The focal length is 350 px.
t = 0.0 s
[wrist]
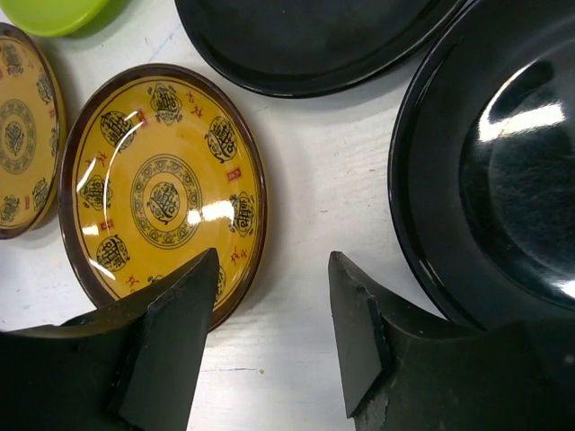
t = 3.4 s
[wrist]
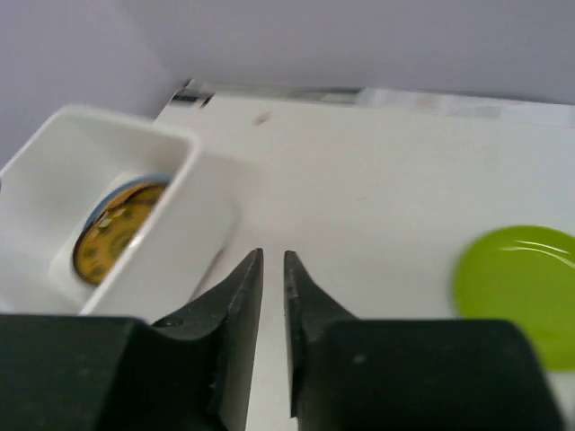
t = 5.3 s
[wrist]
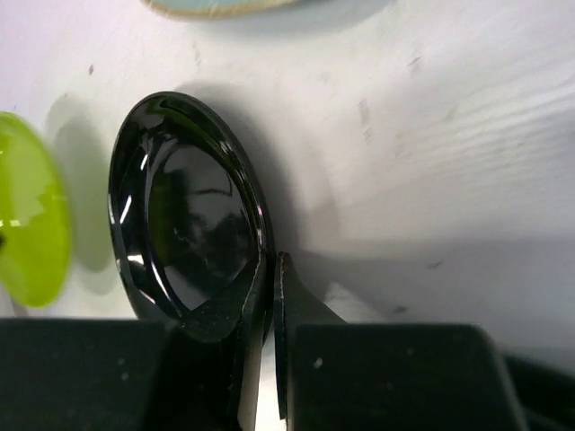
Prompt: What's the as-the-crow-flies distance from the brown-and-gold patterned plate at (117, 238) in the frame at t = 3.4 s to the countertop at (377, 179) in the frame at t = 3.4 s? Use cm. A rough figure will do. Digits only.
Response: 40

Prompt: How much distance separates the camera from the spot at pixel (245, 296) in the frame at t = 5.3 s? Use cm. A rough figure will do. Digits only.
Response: 9

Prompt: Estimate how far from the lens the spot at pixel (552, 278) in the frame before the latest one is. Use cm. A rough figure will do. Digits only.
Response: 36

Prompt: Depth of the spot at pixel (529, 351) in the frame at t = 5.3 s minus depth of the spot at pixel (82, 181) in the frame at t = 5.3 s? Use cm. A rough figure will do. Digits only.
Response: -19

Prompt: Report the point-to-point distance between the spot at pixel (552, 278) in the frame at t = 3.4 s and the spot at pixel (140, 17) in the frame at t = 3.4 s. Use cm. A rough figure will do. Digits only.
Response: 81

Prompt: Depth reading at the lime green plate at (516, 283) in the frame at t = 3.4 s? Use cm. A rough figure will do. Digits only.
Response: 37

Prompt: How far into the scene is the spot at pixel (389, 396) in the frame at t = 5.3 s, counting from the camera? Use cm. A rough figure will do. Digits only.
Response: 3

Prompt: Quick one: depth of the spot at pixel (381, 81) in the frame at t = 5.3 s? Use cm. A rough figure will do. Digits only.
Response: 12

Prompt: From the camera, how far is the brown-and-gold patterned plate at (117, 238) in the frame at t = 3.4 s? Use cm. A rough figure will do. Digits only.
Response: 54

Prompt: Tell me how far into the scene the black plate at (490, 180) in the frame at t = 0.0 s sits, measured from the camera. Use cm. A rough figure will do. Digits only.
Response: 13

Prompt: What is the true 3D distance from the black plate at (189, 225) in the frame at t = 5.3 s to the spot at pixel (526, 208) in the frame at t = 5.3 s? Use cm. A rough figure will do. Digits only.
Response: 15

